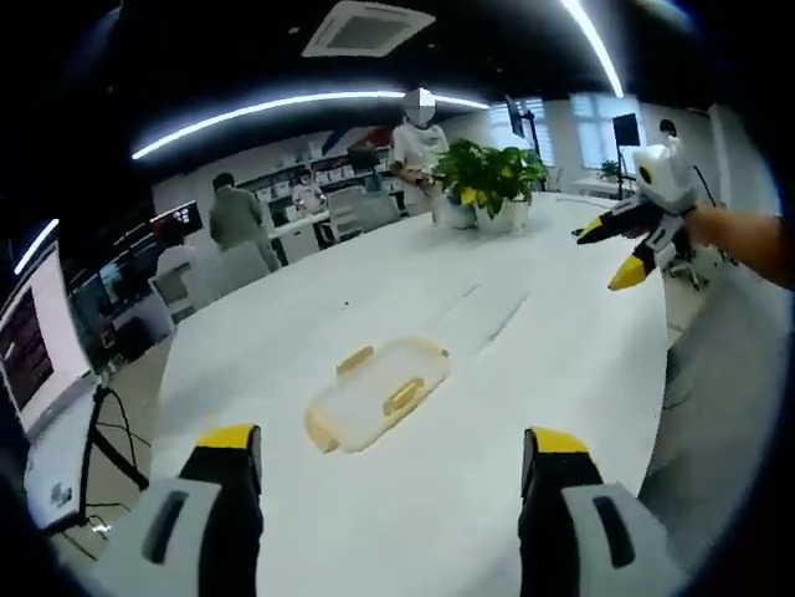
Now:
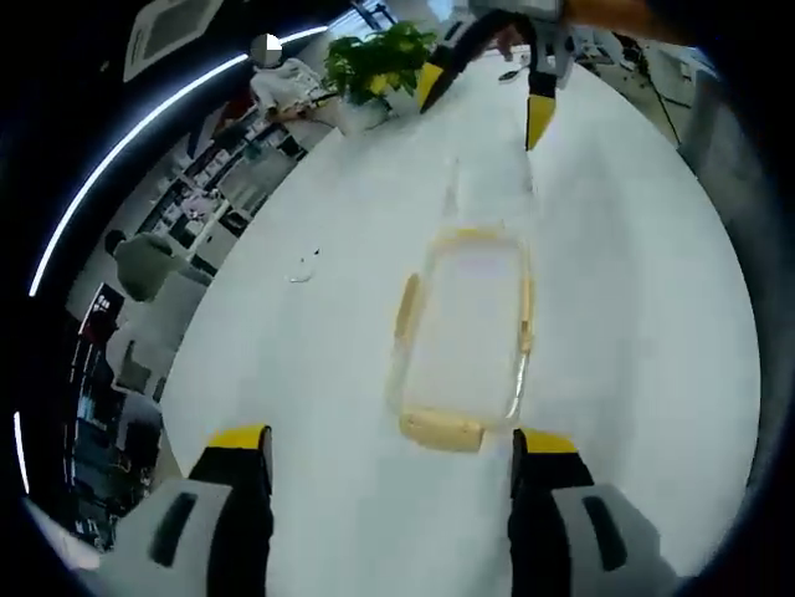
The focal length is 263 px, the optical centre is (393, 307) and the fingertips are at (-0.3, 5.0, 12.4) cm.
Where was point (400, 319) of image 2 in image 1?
[343, 365]
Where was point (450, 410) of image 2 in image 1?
[335, 425]
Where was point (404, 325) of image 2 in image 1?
[344, 369]
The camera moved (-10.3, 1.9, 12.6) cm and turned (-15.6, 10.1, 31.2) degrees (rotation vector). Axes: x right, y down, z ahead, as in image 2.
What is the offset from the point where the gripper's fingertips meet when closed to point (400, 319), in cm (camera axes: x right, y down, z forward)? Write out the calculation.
Same point in image 1: (343, 365)
Lens distortion: small
Corrected for the turn = (343, 365) rotated by (15.6, -10.1, -31.2) degrees = (317, 327)
Shift in x = 317 - 400 = -83 px
Pixels from centre = 317 - 393 = -76 px
Depth = (focal length * move right - pixels from centre * move ahead) / shift = (263 * (-10.3) - (-76) * 12.6) / (-83) = (-2708.9 - (-957.6)) / (-83) = -1751.3 / (-83) = 21.1 cm
Right of the camera = (x - centre x) * depth / focal length = (400 - 393) * 21.1 / 263 = 0.6 cm
Down from the camera = (y - centre y) * depth / focal length = (319 - 307) * 21.1 / 263 = 1.0 cm
From the fingertips = (right, down, depth) - fingertips = (0.6, 1.0, 21.1) - (-0.3, 5.0, 12.4) = (0.9, -4.0, 8.7) cm
Between the fingers? no
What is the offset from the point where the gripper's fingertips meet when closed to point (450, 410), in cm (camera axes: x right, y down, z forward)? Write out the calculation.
Same point in image 1: (335, 425)
Lens distortion: small
Corrected for the turn = (335, 425) rotated by (15.6, -10.1, -31.2) degrees = (343, 376)
Shift in x = 343 - 450 = -107 px
Pixels from centre = 343 - 393 = -50 px
Depth = (focal length * move right - pixels from centre * move ahead) / shift = (263 * (-10.3) - (-50) * 12.6) / (-107) = (-2708.9 - (-630)) / (-107) = -2078.9 / (-107) = 19.4 cm
Right of the camera ≈ 4.5 cm
Down from the camera ≈ 8.1 cm
From the fingertips = (right, down, depth) - fingertips = (4.5, 8.1, 19.4) - (-0.3, 5.0, 12.4) = (4.8, 3.1, 7.0) cm
Between the fingers? no
